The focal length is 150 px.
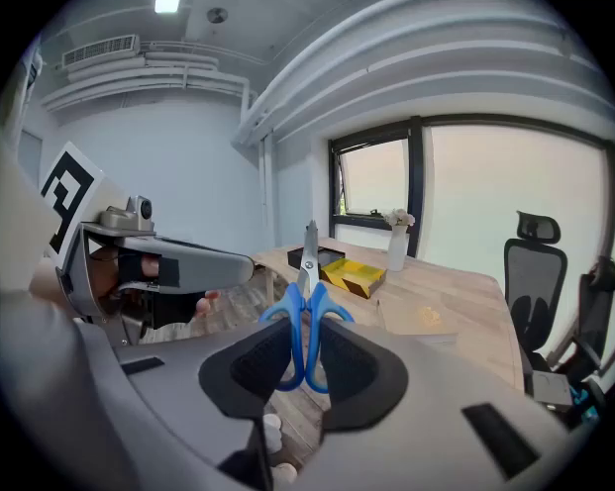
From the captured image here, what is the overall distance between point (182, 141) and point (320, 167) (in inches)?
70.79

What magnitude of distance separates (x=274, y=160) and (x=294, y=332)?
224.7 centimetres

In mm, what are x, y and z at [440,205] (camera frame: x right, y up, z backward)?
(1049, 316, -935)

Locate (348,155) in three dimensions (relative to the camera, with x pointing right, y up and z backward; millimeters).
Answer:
(465, 1024, -1530)

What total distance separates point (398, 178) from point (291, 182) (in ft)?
3.93

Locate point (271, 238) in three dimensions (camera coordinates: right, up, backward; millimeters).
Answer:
(-502, 105, -2069)

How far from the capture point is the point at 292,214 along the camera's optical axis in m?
1.87

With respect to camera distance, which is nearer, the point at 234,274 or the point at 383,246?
the point at 234,274

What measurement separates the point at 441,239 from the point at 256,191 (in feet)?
7.40

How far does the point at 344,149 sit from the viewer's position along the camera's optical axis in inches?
55.93

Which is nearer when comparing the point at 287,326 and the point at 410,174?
the point at 287,326

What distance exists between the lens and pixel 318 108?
3.757 feet

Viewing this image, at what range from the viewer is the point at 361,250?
3.448 feet

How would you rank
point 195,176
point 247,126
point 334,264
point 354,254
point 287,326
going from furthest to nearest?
point 195,176, point 247,126, point 354,254, point 334,264, point 287,326

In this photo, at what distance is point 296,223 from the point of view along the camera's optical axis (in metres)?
1.83

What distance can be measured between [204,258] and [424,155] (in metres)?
1.43

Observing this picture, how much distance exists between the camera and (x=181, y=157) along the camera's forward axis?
1379 millimetres

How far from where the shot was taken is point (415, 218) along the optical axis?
1029mm

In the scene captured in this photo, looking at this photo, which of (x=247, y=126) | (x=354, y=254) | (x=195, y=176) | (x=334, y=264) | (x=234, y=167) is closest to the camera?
(x=334, y=264)

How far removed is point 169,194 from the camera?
1.40 m

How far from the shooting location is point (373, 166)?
4.489 ft

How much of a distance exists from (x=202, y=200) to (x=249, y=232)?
0.78 meters

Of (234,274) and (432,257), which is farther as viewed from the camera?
(432,257)
